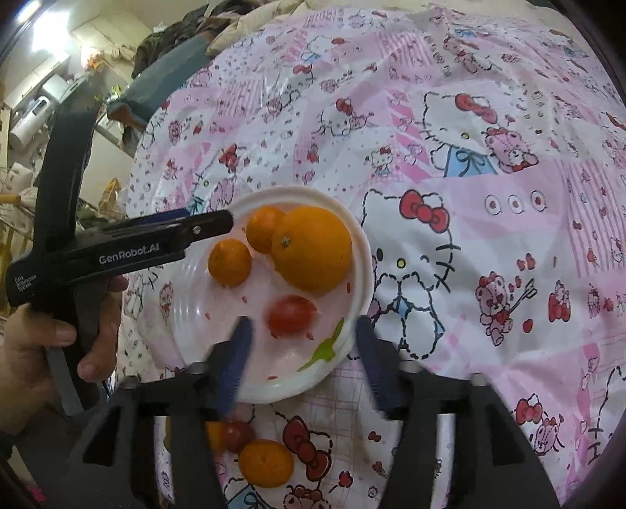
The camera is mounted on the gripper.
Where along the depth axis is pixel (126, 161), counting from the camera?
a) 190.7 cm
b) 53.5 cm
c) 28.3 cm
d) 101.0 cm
a
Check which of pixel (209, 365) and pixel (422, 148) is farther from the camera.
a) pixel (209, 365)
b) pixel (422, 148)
b
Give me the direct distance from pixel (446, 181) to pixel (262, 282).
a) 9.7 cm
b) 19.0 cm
b
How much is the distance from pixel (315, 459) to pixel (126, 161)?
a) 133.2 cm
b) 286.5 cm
b
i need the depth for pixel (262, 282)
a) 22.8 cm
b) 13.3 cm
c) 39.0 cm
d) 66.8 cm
a
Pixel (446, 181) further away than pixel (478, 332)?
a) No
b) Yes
b
